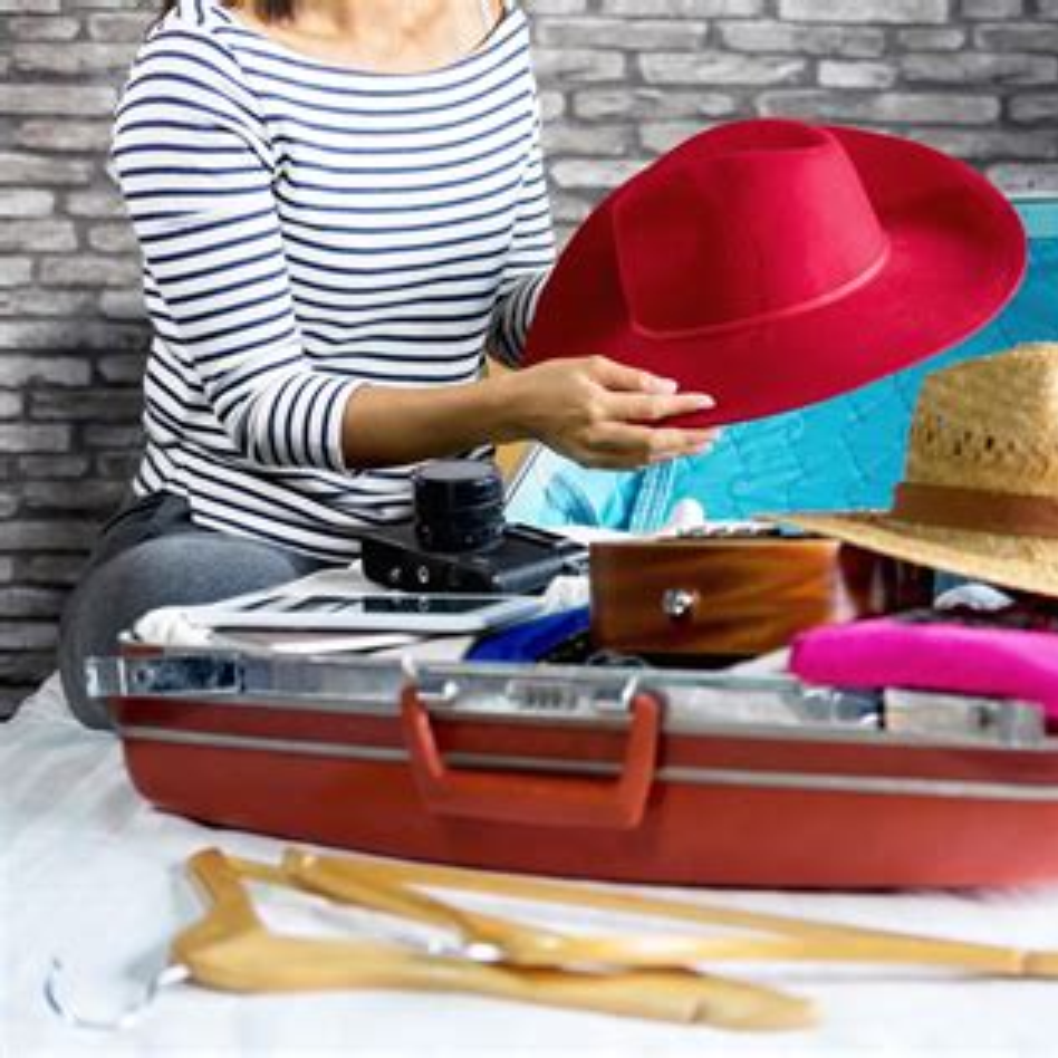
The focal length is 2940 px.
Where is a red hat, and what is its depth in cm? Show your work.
Position in the image: (781, 266)
Edges: (540, 299), (1022, 232)
Size in the image = sqrt((1022 - 540)^2 + (299 - 232)^2) = 487 px
True size: about 30.4 cm
Depth = focal length * true size / size in the image = 2940 * 30.4 / 487 = 183.5 cm
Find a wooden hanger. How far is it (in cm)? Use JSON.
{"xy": [657, 945], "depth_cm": 139.2}
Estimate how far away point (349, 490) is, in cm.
219.3
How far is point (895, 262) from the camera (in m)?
1.877
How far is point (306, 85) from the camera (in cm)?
215.1
